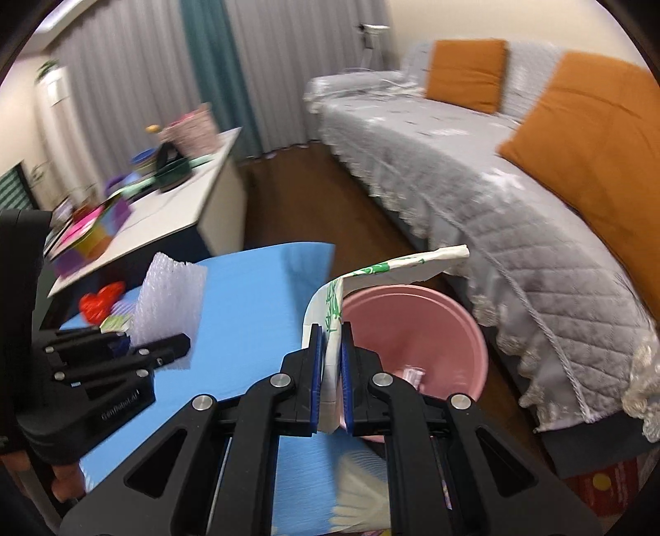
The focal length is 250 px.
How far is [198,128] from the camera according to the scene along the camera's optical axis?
0.745 meters

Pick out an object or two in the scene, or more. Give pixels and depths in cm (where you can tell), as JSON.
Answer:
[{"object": "flattened paper cup", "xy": [334, 330]}, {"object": "pink bin", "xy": [446, 326], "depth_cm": 38.0}]

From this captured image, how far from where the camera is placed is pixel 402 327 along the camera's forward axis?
0.453 meters

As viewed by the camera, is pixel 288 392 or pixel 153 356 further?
pixel 153 356

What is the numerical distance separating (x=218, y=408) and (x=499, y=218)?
45.9 centimetres

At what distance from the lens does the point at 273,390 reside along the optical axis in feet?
0.233

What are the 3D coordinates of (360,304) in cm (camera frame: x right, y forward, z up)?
(5.0, 40.6, -5.5)

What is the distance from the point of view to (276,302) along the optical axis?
37.7cm

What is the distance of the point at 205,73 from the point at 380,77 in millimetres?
1369

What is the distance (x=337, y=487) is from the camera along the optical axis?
187 mm

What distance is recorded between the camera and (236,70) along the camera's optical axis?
4.742ft

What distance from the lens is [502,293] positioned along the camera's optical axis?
1.305 ft

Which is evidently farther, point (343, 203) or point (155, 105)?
point (155, 105)

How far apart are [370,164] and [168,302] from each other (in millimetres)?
888

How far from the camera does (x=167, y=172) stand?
0.593 metres

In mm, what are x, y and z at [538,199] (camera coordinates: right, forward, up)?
(332, 290, 113)

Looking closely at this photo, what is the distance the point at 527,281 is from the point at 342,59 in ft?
7.294

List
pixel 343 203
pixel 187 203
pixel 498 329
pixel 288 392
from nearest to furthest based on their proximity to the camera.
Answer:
pixel 288 392
pixel 498 329
pixel 187 203
pixel 343 203
